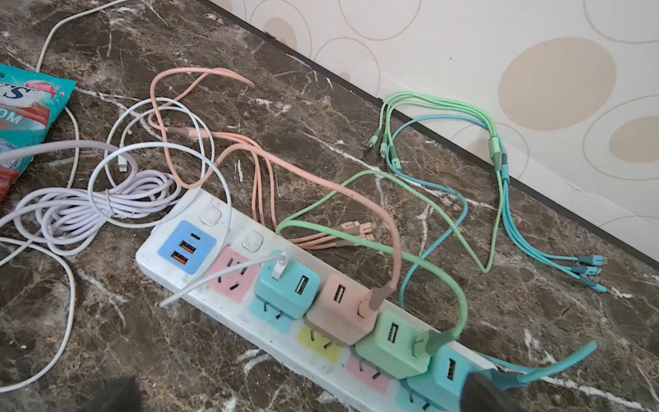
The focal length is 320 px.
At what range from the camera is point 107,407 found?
76 millimetres

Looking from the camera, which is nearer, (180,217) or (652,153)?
(180,217)

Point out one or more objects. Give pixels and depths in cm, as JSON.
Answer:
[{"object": "pink socket", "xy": [233, 279], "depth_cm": 25.1}]

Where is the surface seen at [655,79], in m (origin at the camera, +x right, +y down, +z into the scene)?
(0.317, -0.116, 0.347)

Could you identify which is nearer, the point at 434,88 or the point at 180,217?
the point at 180,217

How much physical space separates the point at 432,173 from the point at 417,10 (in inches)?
7.06

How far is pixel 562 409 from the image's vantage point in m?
0.311

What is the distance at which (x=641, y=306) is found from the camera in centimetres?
39.6

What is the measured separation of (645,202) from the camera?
429 millimetres

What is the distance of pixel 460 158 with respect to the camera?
0.433m

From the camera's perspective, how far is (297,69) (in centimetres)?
43.1

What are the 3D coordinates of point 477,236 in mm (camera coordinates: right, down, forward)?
(164, 32, 380)

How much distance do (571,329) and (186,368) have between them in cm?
37.5

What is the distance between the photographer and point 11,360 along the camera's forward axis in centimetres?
20.9

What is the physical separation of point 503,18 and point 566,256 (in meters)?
0.261

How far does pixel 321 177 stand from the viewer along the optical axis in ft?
1.178

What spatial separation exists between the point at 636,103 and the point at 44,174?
58.9 centimetres

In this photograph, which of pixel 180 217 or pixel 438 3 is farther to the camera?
pixel 438 3
